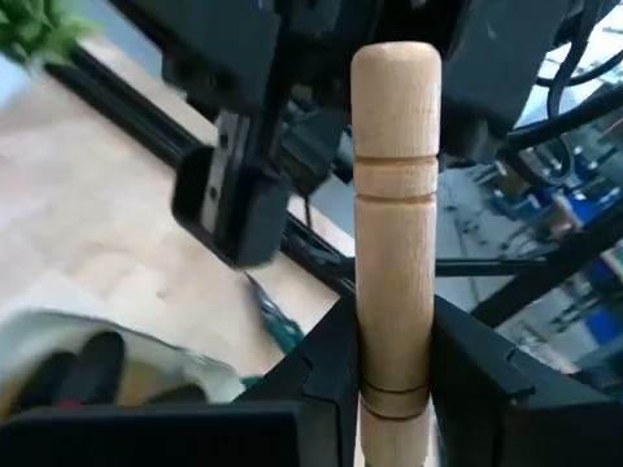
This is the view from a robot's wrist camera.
**Is the camera closer to the wooden handle located at <396, 195> than to the spot at <49, 188>? (Y/N)**
Y

**closest to cam between the spot at <383, 361> and the spot at <336, 84>?**
spot at <383, 361>

**what is distance between the wooden handle located at <396, 195> and the spot at <336, 84>
In mm, please.**
71

**In this picture, how far from the camera is the spot at <445, 262> in mm?**
571

**The spot at <165, 108> vs the spot at <72, 446>, which is nearer the lens?**
spot at <72, 446>

**What's the camera depth reading for the spot at <419, 448> in mm?**
94

